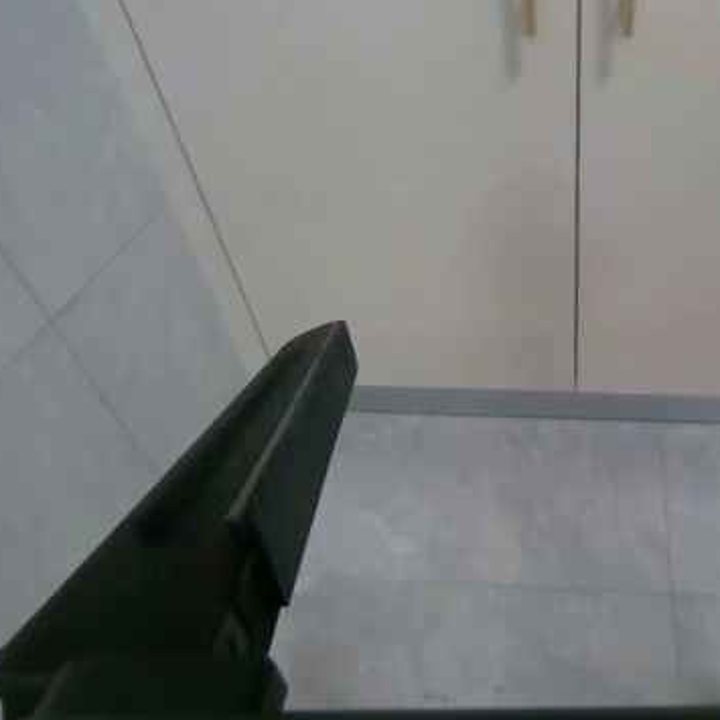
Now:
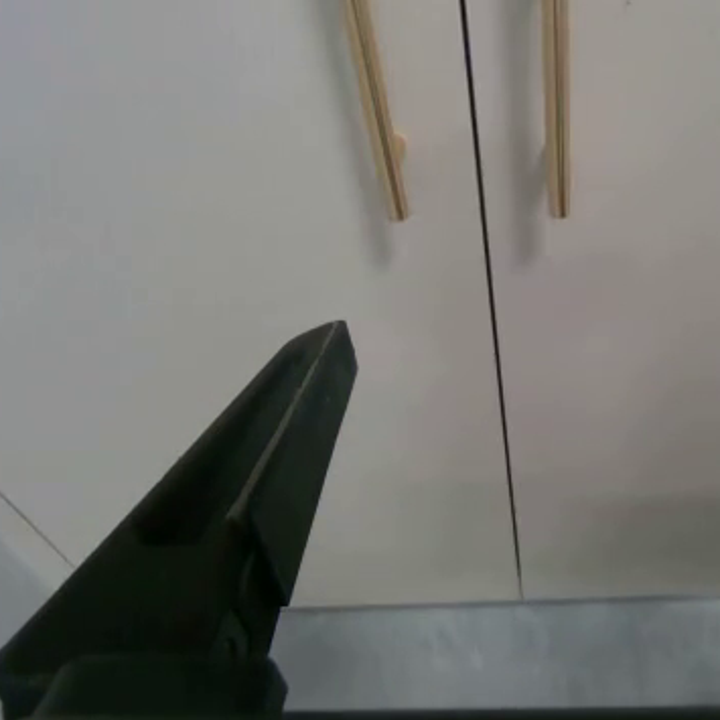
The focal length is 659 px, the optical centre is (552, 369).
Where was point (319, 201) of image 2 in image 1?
[489, 30]
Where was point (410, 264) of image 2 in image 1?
[535, 78]
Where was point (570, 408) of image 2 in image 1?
[624, 201]
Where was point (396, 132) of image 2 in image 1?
out of view
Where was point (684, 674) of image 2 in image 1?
[696, 472]
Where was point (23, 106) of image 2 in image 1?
out of view
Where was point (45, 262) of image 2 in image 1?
[325, 65]
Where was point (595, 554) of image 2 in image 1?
[633, 346]
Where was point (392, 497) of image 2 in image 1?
[496, 275]
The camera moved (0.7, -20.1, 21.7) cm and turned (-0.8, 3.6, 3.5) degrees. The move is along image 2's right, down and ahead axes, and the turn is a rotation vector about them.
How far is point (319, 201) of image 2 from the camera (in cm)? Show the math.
Same point in image 1: (489, 30)
Lens distortion: small
With the camera's turn undone = (489, 30) rotated by (0.8, -3.6, -3.5) degrees = (425, 21)
Shift in y = 21 − 201 = -180 px
Pixels from centre = 21 − 369 = -348 px
Depth = (focal length × move down − pixels from centre × move ahead) / shift = (659 × (-20.1) − (-348) × 21.7) / (-180) = (-13245.9 − (-7551.6)) / (-180) = -5694.3 / (-180) = 31.6 cm
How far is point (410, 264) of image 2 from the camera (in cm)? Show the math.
Same point in image 1: (535, 78)
Lens distortion: small
With the camera's turn undone = (535, 78) rotated by (0.8, -3.6, -3.5) degrees = (475, 68)
Shift in y = 68 − 264 = -196 px
Pixels from centre = 68 − 369 = -301 px
Depth = (focal length × move down − pixels from centre × move ahead) / shift = (659 × (-20.1) − (-301) × 21.7) / (-196) = (-13245.9 − (-6531.7)) / (-196) = -6714.2 / (-196) = 34.3 cm
